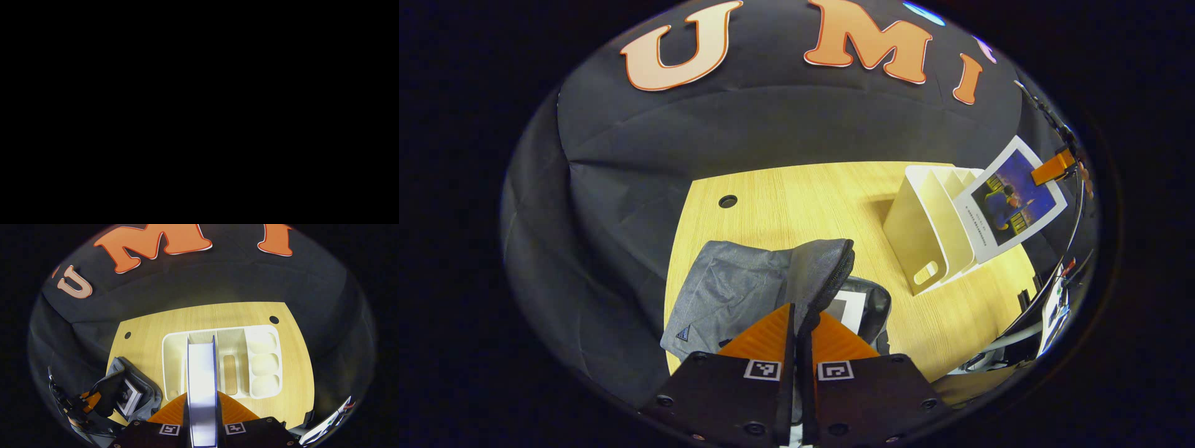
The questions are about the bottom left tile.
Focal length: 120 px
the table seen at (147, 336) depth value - 62.1 cm
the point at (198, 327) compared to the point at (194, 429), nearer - the point at (194, 429)
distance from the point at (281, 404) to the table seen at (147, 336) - 76.6 cm
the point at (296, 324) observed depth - 47.7 cm
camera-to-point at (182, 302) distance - 61.3 cm
